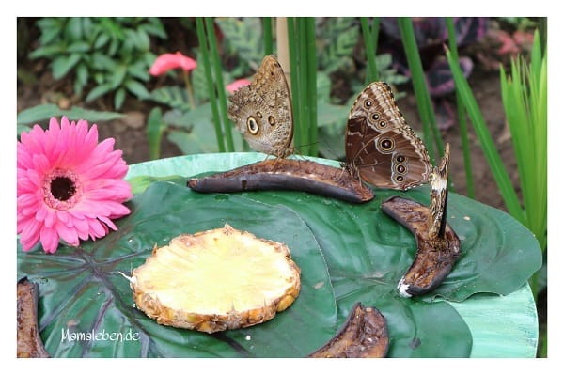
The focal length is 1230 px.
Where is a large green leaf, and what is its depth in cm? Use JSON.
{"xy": [345, 258], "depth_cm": 86.4}
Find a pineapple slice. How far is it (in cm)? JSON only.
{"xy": [216, 280], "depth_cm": 81.0}
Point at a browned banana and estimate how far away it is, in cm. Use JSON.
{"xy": [287, 179], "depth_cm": 93.8}
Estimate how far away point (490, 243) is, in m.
0.875
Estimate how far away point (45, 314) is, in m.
0.809
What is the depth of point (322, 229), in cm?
89.2
